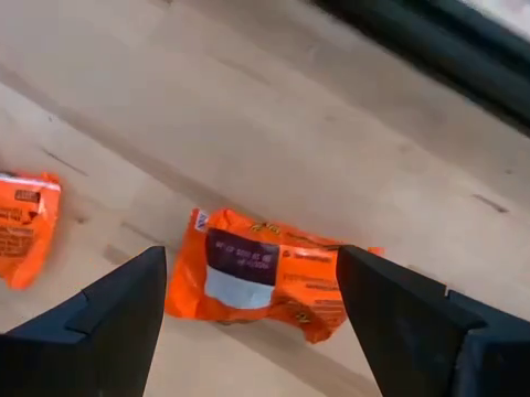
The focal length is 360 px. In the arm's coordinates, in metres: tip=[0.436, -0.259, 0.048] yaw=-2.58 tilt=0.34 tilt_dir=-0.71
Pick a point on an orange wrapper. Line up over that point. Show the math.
Orange wrapper: at (255, 266)
Going straight down, the gripper lands at: (261, 249)
Gap right in the picture ≈ -0.002 m
Gap up in the picture ≈ -0.006 m
Picture right, in the arm's axes = (cos(yaw), sin(yaw)) = (cos(-2.58), sin(-2.58)) = (-0.846, -0.533)
Picture up, in the arm's axes = (-sin(yaw), cos(yaw)) = (0.533, -0.846)
Move = gap right × picture right + gap up × picture up = -0.002 × (-0.846, -0.533) + (-0.006) × (0.533, -0.846) = (-0.002, 0.006) m
Goal = tip + move = (0.436, -0.259) + (-0.002, 0.006) = (0.434, -0.253) m
Distance to move = √((-0.002)² + 0.006²) = 0.006 m
Lined up already (within 0.02 m)? 0.006 < 0.02, so yes
